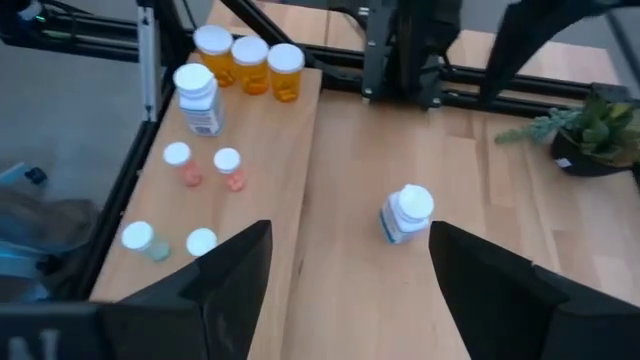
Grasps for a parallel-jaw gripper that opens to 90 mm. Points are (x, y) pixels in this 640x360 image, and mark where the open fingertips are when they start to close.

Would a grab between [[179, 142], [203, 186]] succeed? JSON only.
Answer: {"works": true}

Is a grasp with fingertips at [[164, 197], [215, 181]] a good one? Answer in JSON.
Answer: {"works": false, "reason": "misses"}

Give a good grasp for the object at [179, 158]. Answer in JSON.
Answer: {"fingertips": [[166, 177], [204, 156]]}

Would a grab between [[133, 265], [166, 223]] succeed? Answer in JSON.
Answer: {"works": true}

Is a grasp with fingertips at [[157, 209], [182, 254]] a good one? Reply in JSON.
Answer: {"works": false, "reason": "slips"}

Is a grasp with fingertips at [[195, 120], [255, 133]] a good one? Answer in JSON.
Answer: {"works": false, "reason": "misses"}

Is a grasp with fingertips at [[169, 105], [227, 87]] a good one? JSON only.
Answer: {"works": true}

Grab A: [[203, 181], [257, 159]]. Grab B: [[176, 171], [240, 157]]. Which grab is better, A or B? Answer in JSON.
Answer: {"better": "A", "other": "blocked"}

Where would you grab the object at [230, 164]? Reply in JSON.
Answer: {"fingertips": [[211, 179], [251, 165]]}

